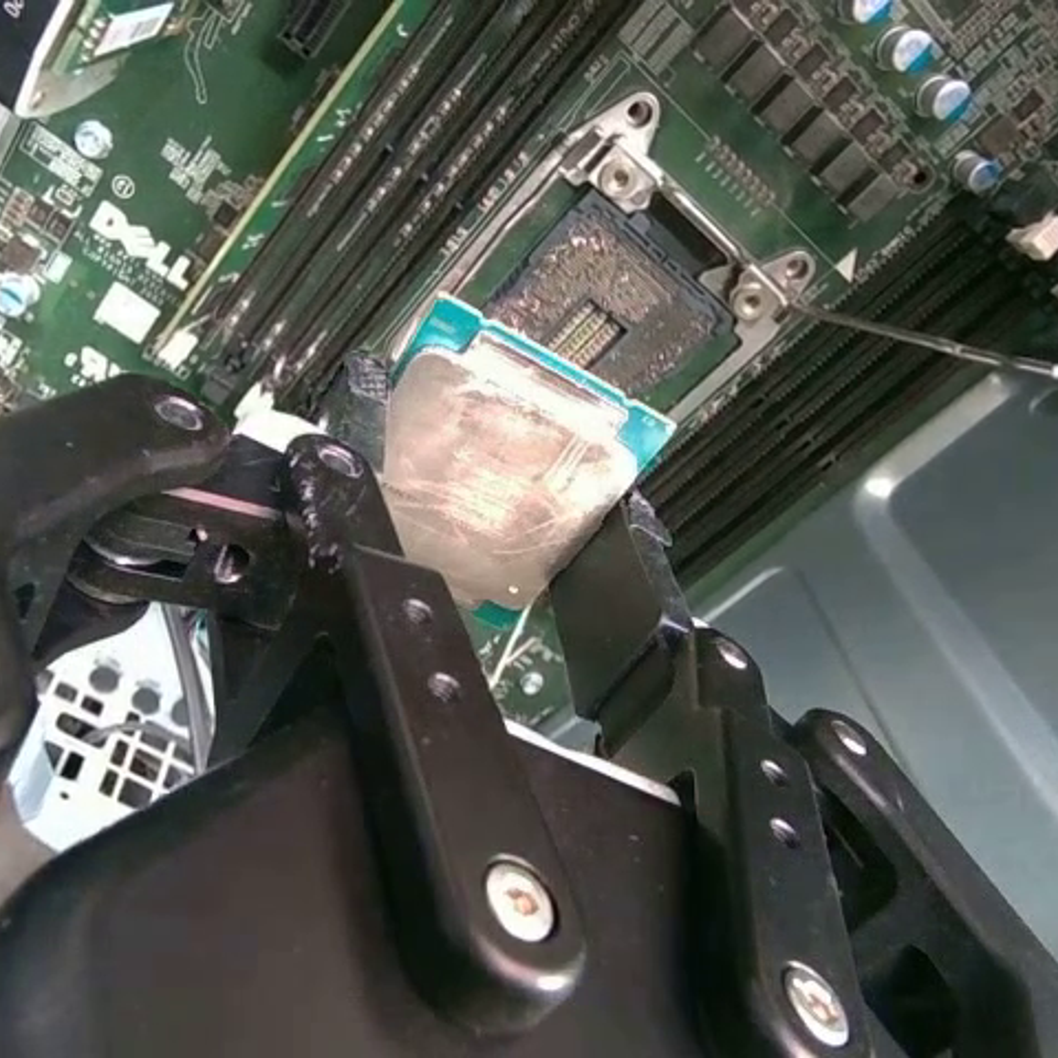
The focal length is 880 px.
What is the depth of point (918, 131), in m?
0.196
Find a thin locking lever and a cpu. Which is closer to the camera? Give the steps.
Thin locking lever: pixel (920, 340), depth: about 21.9 cm
Cpu: pixel (501, 472), depth: about 14.2 cm
Compare the depths: 14.2 < 21.9
Answer: cpu
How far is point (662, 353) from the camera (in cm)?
22.5
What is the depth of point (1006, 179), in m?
0.201
